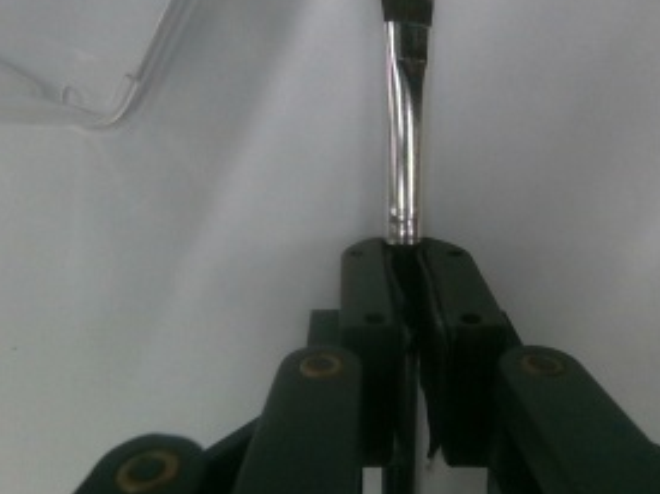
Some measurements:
- Let me know the depth of the surface at (370, 243).
- Around 0.094 meters.
- The surface at (351, 104) — depth?
- Around 0.099 meters.
- What is the direct line distance between the surface at (546, 46) and the surface at (370, 243)?
- Around 0.050 meters.
- the depth at the surface at (102, 272)?
- Around 0.107 meters.
